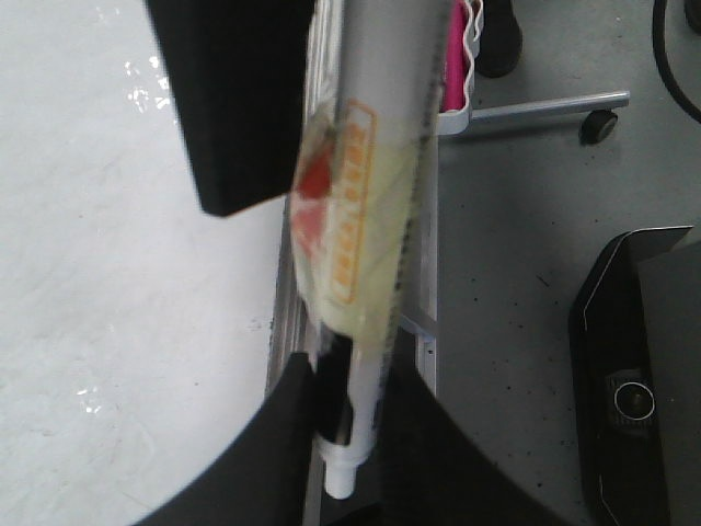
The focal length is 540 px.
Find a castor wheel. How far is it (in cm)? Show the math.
Pixel: (597, 125)
Opposite edges: (586, 116), (606, 137)
Size in the image = √((606 - 586)² + (137 - 116)²) = 29 px
Physical size ≈ 5.5 cm
Depth = focal length × physical size / size in the image = 540 × 5.5 / 29 = 102.4 cm
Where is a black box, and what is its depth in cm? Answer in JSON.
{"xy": [641, 363], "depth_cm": 75.0}
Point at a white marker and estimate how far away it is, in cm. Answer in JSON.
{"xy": [367, 197], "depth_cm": 8.3}
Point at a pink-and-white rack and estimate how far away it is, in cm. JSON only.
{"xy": [460, 56], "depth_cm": 38.3}
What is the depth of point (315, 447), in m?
0.110
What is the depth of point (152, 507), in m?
0.158
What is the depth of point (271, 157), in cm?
10.5
